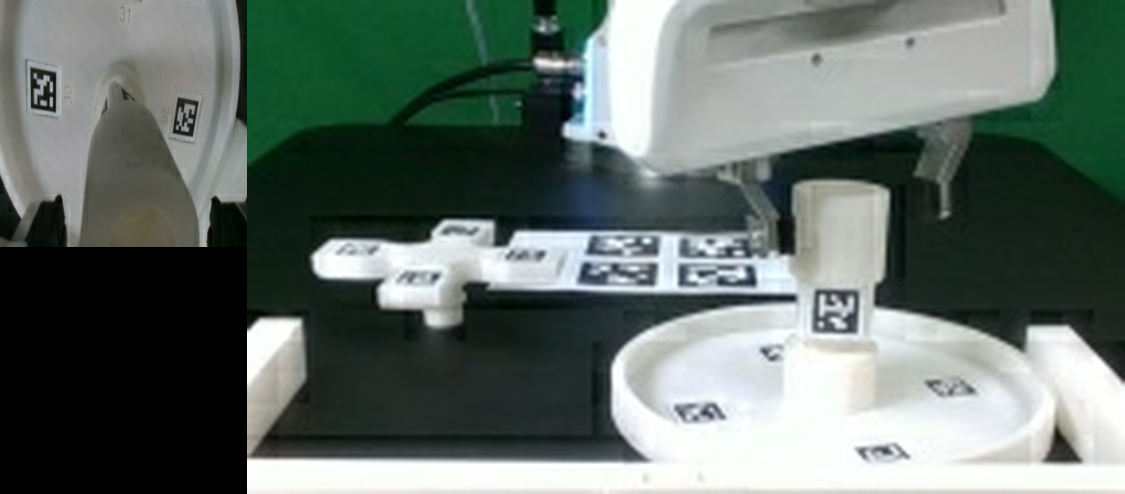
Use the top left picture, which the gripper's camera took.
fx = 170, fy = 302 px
More than 210 mm between the camera and the disc located at (x=66, y=44)?
[A] Yes [B] No
=> B
Depth of pixel (x=18, y=101) from the viewer?
[A] 98 mm [B] 144 mm
=> B
Depth to the post located at (x=132, y=155), please.
[A] 58 mm [B] 126 mm [C] 86 mm [D] 186 mm
=> A
Depth estimate for pixel (x=148, y=22), please.
[A] 1027 mm [B] 530 mm [C] 273 mm [D] 141 mm
=> D
What's the camera's distance to pixel (x=174, y=235)?
[A] 60 mm [B] 107 mm [C] 191 mm
=> A
From the camera, how far is pixel (x=35, y=81)?
[A] 142 mm [B] 38 mm [C] 20 mm [D] 73 mm
=> A
Distance of pixel (x=116, y=72) from the lens?
[A] 72 mm [B] 142 mm
=> B
